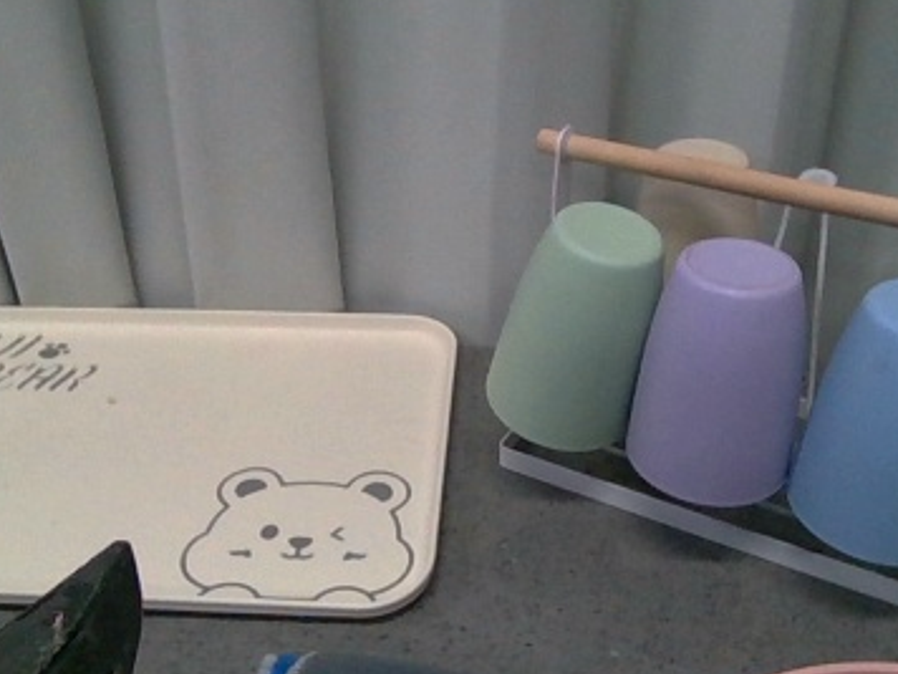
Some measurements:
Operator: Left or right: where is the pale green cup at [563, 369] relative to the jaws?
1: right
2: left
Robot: 1
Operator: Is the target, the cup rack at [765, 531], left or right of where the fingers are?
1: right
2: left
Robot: 1
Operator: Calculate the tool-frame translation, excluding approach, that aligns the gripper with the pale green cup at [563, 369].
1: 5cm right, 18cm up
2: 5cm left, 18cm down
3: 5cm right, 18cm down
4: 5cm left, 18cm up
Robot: 3
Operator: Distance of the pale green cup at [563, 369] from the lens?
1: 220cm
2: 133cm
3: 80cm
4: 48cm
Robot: 4
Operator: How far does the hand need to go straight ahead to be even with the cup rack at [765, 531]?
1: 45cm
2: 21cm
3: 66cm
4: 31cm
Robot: 4
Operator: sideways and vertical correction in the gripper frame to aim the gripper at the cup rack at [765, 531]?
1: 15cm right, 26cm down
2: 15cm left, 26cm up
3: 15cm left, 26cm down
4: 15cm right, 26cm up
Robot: 1
